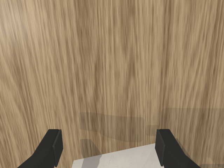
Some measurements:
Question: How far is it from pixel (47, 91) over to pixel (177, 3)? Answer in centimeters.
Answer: About 12.9 cm.

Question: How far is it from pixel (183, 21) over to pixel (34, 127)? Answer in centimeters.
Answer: About 16.2 cm.

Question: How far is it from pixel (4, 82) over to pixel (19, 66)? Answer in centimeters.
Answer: About 2.1 cm.

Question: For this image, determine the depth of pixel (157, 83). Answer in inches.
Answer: Maybe 6.5 in.

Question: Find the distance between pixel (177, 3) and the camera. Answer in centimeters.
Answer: 14.4 cm or so.

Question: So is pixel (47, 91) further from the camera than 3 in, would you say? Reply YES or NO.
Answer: YES

